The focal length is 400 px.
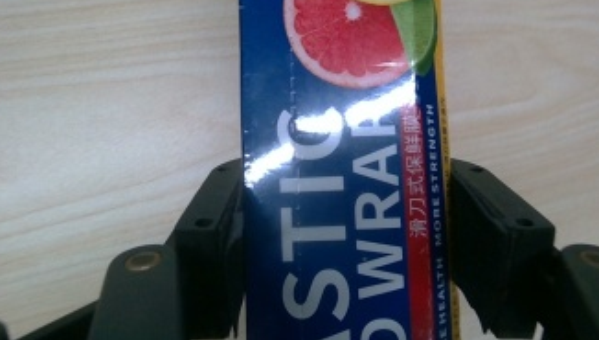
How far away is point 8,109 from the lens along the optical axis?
130mm

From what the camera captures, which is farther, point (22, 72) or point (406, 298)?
point (22, 72)

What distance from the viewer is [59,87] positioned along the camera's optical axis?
13.2cm

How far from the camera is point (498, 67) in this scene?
15.3 cm

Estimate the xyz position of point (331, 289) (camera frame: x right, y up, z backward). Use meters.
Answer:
(0.007, -0.025, -0.085)

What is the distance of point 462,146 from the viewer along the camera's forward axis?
149 mm

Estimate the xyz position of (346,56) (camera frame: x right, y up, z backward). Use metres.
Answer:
(0.011, 0.026, -0.089)

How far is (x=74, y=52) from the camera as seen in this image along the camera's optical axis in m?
0.13

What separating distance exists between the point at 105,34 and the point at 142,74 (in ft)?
0.06

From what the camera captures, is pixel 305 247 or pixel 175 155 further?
pixel 175 155

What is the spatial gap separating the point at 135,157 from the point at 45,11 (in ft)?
0.19

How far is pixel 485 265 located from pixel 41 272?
0.13m

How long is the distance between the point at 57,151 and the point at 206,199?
77mm

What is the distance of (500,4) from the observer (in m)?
0.15

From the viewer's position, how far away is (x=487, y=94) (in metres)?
0.15

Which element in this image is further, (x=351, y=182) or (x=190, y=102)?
(x=190, y=102)

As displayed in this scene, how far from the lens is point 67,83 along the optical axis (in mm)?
133

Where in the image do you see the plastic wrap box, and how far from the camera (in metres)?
(342, 171), 0.087 metres
